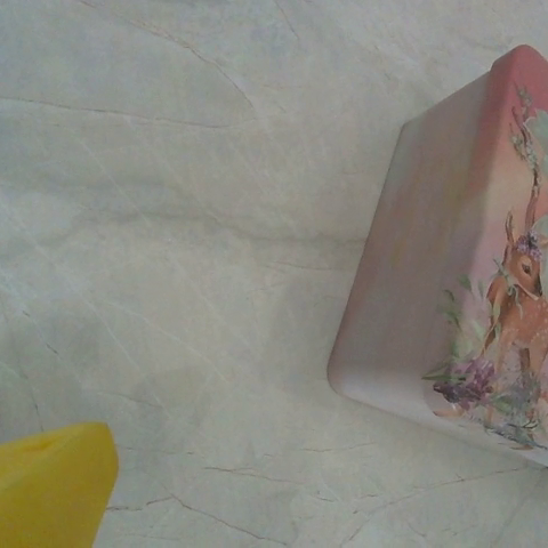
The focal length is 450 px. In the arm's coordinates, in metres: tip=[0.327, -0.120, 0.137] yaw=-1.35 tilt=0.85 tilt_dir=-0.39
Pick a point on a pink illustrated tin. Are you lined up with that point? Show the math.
Pink illustrated tin: at (529, 296)
Going straight down, the gripper lands at: (184, 407)
Gap right in the picture: about 0.111 m
Gap up in the picture: about 0.045 m
Picture right, in the arm's axes = (cos(yaw), sin(yaw)) = (cos(-1.35), sin(-1.35)) = (0.219, -0.976)
Picture up, in the arm's axes = (-sin(yaw), cos(yaw)) = (0.976, 0.219)
Move = gap right * picture right + gap up * picture up = 0.111 * (0.219, -0.976) + 0.045 * (0.976, 0.219) = (0.068, -0.098) m
Goal = tip + move = (0.327, -0.120) + (0.068, -0.098) = (0.395, -0.218) m
Distance to move = sqrt(0.068^2 + (-0.098)^2) = 0.119 m
Lined up (within 0.02 m)? 0.119 >= 0.02, so no
